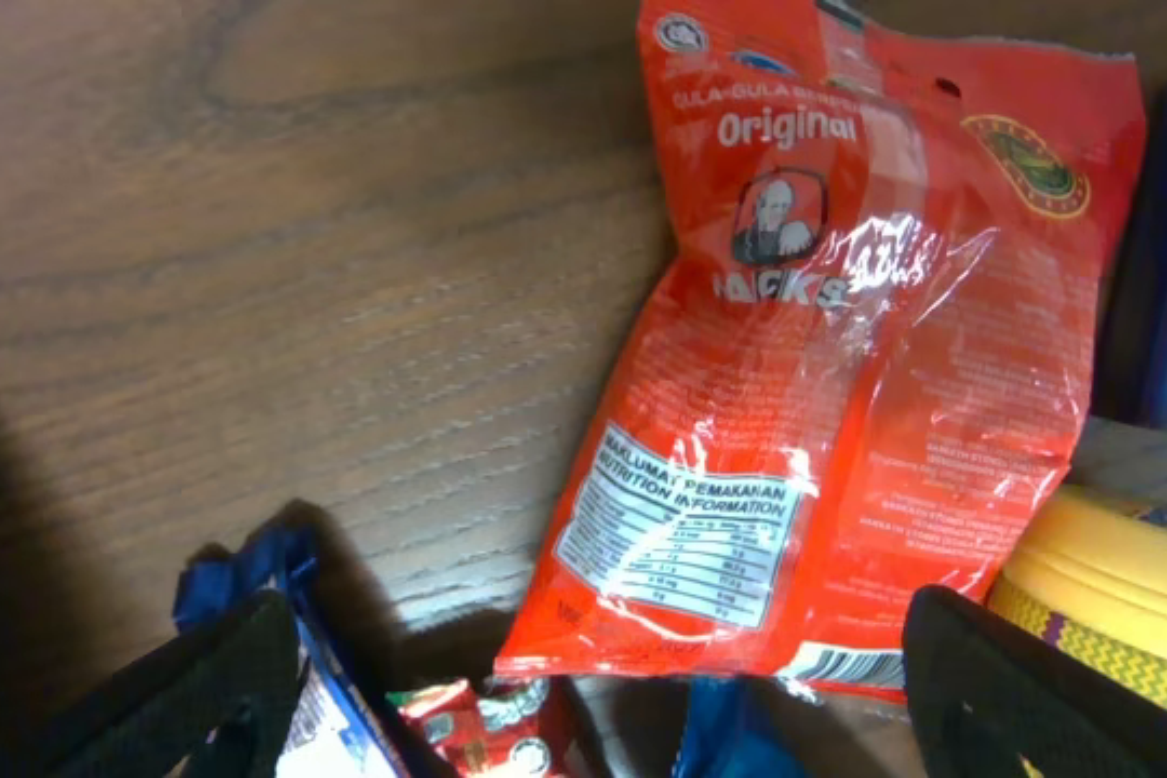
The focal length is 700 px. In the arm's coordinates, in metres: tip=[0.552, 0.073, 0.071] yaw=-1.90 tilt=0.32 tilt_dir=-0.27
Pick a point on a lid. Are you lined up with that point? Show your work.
Lid: pixel (1165, 575)
Spot straight below the gripper: (594, 543)
Gap right in the image ≈ 0.102 m
Gap up in the image ≈ -0.001 m
Image right, in the arm's axes = (cos(yaw), sin(yaw)) = (cos(-1.90), sin(-1.90)) = (-0.323, -0.946)
Image up, in the arm's axes = (-sin(yaw), cos(yaw)) = (0.946, -0.323)
Move = gap right × image right + gap up × image up = 0.102 × (-0.323, -0.946) + (-0.001) × (0.946, -0.323) = (-0.034, -0.096) m
New position = tip + move = (0.552, 0.073) + (-0.034, -0.096) = (0.518, -0.023) m
Distance to move = √((-0.034)² + (-0.096)²) = 0.102 m
Lined up (within 0.02 m)? 0.102 ≥ 0.02, so no
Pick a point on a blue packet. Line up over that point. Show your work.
Blue packet: pixel (722, 742)
Spot straight below the gripper: (594, 543)
Gap right in the image ≈ 0.030 m
Gap up in the image ≈ -0.057 m
Image right, in the arm's axes = (cos(yaw), sin(yaw)) = (cos(-1.90), sin(-1.90)) = (-0.323, -0.946)
Image up, in the arm's axes = (-sin(yaw), cos(yaw)) = (0.946, -0.323)
Move = gap right × image right + gap up × image up = 0.030 × (-0.323, -0.946) + (-0.057) × (0.946, -0.323) = (-0.064, -0.010) m
New position = tip + move = (0.552, 0.073) + (-0.064, -0.010) = (0.488, 0.063) m
Distance to move = √((-0.064)² + (-0.010)²) = 0.065 m
Lined up before moving (within 0.02 m)? 0.065 ≥ 0.02, so no
